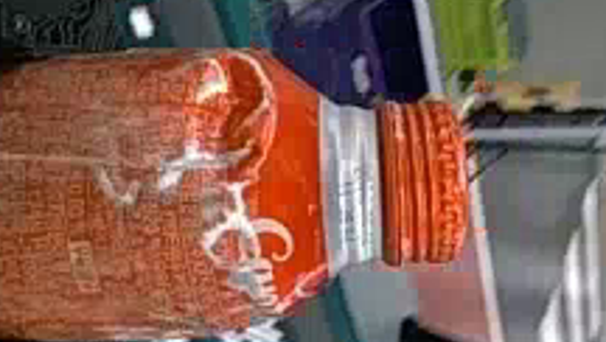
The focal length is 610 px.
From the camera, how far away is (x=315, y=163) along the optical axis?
13.6 centimetres

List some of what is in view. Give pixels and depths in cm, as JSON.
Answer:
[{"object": "orange bottle", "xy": [93, 197], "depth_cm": 13.1}]

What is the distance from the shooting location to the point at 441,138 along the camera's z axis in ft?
0.46

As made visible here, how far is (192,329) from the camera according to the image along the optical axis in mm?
142

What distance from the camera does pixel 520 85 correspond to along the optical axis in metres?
2.06

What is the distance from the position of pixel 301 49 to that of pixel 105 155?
1611 mm

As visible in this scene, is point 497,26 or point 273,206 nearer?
point 273,206

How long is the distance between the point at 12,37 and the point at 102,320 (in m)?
0.07

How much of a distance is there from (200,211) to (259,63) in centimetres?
3.8

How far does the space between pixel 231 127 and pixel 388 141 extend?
0.121ft

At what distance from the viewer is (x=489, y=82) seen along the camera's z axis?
6.912 ft

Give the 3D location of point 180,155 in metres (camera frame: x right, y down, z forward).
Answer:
(-0.025, -0.003, 0.128)

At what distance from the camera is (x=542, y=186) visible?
4.79m

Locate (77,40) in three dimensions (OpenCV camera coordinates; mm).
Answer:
(-57, -33, 160)

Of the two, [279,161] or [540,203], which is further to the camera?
[540,203]

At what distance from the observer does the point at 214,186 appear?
0.415 ft

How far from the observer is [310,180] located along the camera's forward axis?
135mm
